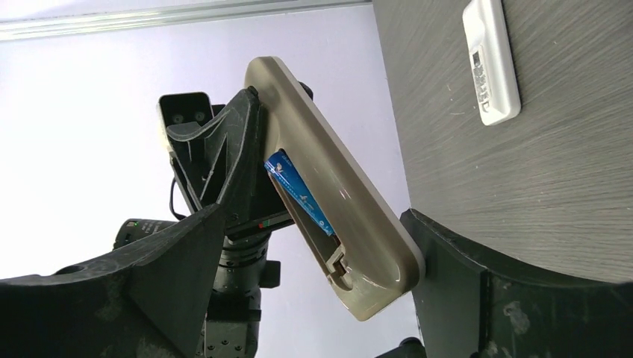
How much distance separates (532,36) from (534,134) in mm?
86

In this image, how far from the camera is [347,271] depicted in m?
0.125

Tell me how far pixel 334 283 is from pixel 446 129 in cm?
39.3

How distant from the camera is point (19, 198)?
0.704 meters

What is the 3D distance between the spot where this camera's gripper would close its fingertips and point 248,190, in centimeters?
4.3

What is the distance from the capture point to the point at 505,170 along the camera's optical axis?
13.53 inches

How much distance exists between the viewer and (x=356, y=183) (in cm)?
12.2

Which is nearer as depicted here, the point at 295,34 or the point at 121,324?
the point at 121,324

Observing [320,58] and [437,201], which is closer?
[437,201]

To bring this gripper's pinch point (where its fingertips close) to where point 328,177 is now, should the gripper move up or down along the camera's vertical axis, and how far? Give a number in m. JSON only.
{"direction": "up", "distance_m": 0.018}

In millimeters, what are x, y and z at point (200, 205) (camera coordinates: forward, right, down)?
(196, -72, 15)

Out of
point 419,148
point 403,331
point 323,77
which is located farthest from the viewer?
point 323,77

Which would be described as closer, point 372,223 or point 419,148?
point 372,223

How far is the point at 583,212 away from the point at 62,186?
0.908 m

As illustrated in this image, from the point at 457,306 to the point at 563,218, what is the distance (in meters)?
0.254

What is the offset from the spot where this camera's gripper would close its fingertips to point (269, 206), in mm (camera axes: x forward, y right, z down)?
(52, -28, 0)

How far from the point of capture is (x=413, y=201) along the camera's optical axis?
0.638 metres

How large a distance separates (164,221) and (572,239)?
348 mm

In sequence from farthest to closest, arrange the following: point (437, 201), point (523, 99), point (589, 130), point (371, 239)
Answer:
point (437, 201), point (523, 99), point (589, 130), point (371, 239)

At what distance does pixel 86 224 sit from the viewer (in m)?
0.705

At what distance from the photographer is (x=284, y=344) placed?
69.5 centimetres

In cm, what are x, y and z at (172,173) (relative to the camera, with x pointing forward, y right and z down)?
(73.1, -33.3, -1.5)

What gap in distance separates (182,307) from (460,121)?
1.345 feet

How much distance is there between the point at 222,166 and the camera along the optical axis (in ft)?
0.604

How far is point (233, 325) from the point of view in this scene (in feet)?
0.890

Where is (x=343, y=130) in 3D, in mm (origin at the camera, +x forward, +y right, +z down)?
(767, 60, -118)

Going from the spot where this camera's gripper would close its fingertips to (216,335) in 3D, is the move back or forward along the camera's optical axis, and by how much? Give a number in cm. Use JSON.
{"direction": "forward", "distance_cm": 12.4}
